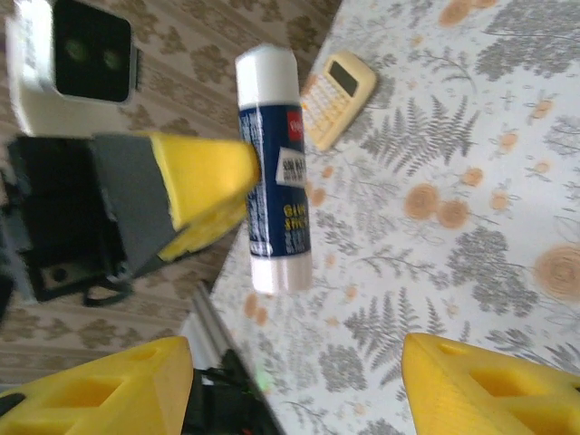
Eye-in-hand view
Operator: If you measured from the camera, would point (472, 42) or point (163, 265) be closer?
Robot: Point (163, 265).
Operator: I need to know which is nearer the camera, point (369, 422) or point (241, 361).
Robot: Point (369, 422).
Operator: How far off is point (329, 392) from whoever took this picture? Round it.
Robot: 40 cm.
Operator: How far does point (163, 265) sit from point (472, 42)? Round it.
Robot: 40 cm.
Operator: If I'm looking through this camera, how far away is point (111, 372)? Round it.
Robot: 7 cm.
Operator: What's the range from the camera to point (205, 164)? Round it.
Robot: 13 cm.
